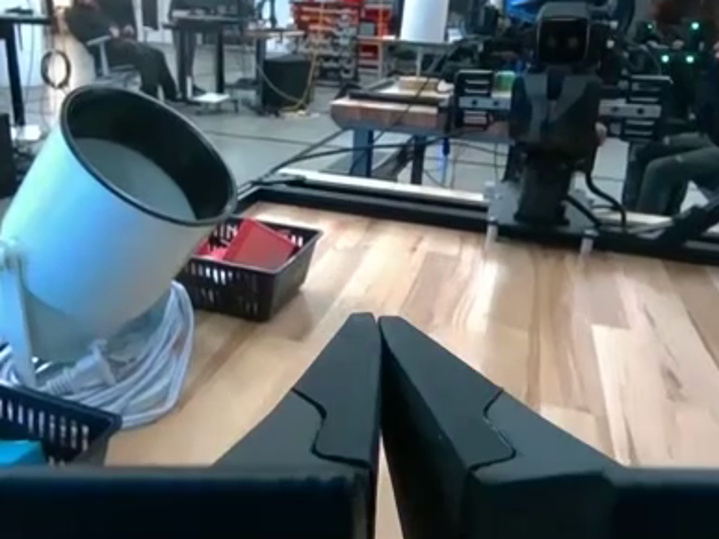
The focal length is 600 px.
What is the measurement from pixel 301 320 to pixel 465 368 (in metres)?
0.358

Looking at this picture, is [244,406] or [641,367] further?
[641,367]

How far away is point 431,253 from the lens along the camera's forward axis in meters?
0.557

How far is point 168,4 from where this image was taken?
3710 millimetres

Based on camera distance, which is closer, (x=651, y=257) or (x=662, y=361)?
(x=662, y=361)

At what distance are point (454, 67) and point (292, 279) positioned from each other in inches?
10.60

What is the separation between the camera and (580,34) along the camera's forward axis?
0.495 m

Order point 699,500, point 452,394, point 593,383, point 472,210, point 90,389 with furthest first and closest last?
1. point 472,210
2. point 593,383
3. point 90,389
4. point 452,394
5. point 699,500

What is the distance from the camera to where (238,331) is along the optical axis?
0.421 m

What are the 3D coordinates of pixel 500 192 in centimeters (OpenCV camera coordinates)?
(15.4, -8.5, 67.1)

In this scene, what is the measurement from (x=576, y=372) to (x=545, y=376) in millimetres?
23

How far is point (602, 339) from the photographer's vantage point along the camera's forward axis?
0.438 m

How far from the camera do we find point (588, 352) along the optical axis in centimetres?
42.2

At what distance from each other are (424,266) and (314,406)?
1.519 ft

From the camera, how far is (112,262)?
31.4 cm

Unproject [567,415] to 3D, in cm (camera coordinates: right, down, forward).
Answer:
(12.0, 8.5, 36.0)

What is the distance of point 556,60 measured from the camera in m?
0.508

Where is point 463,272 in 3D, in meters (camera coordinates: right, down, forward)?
(0.088, 0.002, 0.523)

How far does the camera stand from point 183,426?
331mm

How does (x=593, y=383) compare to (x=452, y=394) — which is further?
(x=593, y=383)

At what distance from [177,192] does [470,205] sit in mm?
383

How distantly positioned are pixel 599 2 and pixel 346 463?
56.5 centimetres

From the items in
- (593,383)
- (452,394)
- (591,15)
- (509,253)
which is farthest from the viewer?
(509,253)
